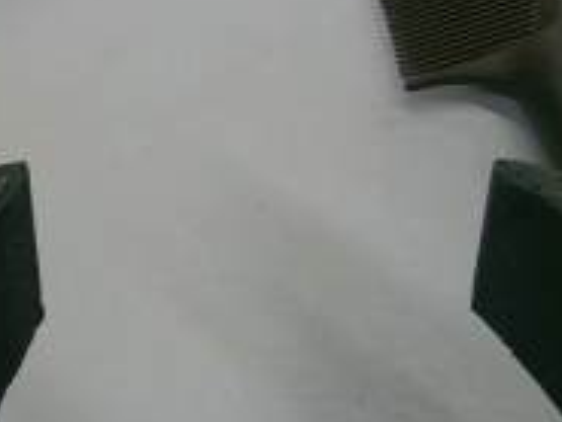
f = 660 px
> How far away from the viewer does the point at 502,365 sit? A rough figure will do. Say it as you would aloud.
six inches
> Is the point at 366,311 less than 4 inches out from the lens?
no
> Figure out whether the point at 402,308 or the point at 101,1 is nearer the camera.
the point at 402,308
> Could you tell me how far apart the point at 384,34 and the point at 402,308 really are? A rough figure will do. Say it as you would aloud.
four inches
